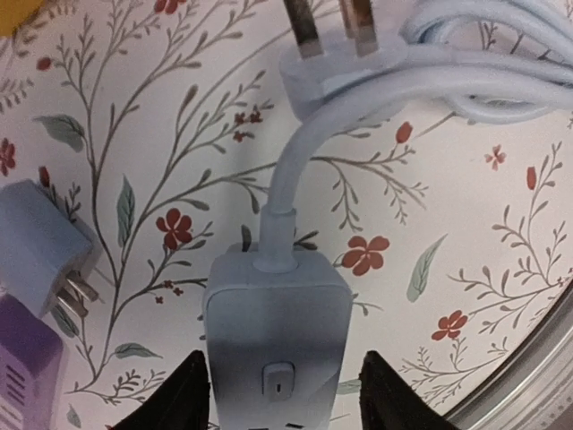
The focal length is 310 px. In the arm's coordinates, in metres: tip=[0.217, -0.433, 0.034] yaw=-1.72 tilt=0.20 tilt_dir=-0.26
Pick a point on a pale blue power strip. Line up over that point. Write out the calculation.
Pale blue power strip: at (276, 340)
Spot straight below the gripper: (284, 368)
Error right in the picture ≈ -0.003 m
Error up in the picture ≈ 0.016 m
Picture right, in the arm's axes = (cos(yaw), sin(yaw)) = (cos(-1.72), sin(-1.72)) = (-0.149, -0.989)
Picture up, in the arm's axes = (-sin(yaw), cos(yaw)) = (0.989, -0.149)
Move = error right * picture right + error up * picture up = -0.003 * (-0.149, -0.989) + 0.016 * (0.989, -0.149) = (0.016, 0.001) m
Goal = tip + move = (0.217, -0.433) + (0.016, 0.001) = (0.233, -0.432) m
Distance to move = sqrt(0.016^2 + 0.001^2) = 0.016 m
Lined up already (within 0.02 m)? 0.016 < 0.02, so yes
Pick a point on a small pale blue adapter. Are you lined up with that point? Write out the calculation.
Small pale blue adapter: at (40, 246)
Spot straight below the gripper: (284, 368)
Error right in the picture ≈ -0.089 m
Error up in the picture ≈ 0.040 m
Picture right, in the arm's axes = (cos(yaw), sin(yaw)) = (cos(-1.72), sin(-1.72)) = (-0.149, -0.989)
Picture up, in the arm's axes = (-sin(yaw), cos(yaw)) = (0.989, -0.149)
Move = error right * picture right + error up * picture up = -0.089 * (-0.149, -0.989) + 0.040 * (0.989, -0.149) = (0.053, 0.082) m
Goal = tip + move = (0.217, -0.433) + (0.053, 0.082) = (0.270, -0.351) m
Distance to move = sqrt(0.053^2 + 0.082^2) = 0.098 m
Lined up (within 0.02 m)? 0.098 >= 0.02, so no
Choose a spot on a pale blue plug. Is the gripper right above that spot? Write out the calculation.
Pale blue plug: at (345, 54)
Spot straight below the gripper: (284, 368)
Error right in the picture ≈ 0.015 m
Error up in the picture ≈ 0.095 m
Picture right, in the arm's axes = (cos(yaw), sin(yaw)) = (cos(-1.72), sin(-1.72)) = (-0.149, -0.989)
Picture up, in the arm's axes = (-sin(yaw), cos(yaw)) = (0.989, -0.149)
Move = error right * picture right + error up * picture up = 0.015 * (-0.149, -0.989) + 0.095 * (0.989, -0.149) = (0.092, -0.029) m
Goal = tip + move = (0.217, -0.433) + (0.092, -0.029) = (0.309, -0.462) m
Distance to move = sqrt(0.092^2 + (-0.029)^2) = 0.096 m
Lined up (within 0.02 m)? 0.096 >= 0.02, so no
